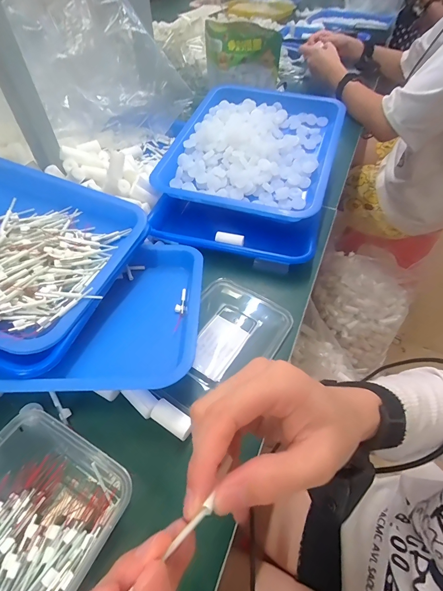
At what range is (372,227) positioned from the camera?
0.976m

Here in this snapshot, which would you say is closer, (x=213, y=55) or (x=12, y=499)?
(x=12, y=499)

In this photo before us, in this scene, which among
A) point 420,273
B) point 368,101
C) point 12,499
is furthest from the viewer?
point 420,273

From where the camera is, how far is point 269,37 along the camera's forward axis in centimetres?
59.7

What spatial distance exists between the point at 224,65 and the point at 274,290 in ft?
1.757

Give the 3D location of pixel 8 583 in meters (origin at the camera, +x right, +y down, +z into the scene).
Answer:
(-0.156, 0.210, 0.223)

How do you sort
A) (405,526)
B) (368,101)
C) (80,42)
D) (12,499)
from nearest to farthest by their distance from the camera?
1. (12,499)
2. (405,526)
3. (80,42)
4. (368,101)

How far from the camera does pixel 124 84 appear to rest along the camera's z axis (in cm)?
57.5

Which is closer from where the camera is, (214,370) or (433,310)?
(214,370)

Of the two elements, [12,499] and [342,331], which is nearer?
[12,499]

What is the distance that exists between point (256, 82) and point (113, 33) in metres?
0.293

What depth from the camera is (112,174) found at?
1.503 feet

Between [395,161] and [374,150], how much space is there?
0.113m

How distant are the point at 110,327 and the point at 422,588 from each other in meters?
0.402

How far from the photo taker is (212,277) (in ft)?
1.367

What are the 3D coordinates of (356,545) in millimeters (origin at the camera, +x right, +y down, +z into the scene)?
(168, 310, 380)

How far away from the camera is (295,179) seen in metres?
0.477

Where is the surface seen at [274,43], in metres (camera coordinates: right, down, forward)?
(0.103, -0.494, 0.600)

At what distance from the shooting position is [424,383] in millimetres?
288

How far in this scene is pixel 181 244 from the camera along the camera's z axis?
42.9cm

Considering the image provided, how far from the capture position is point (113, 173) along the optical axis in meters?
0.458

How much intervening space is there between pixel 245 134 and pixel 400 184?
59.2 cm

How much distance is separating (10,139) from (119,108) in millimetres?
208
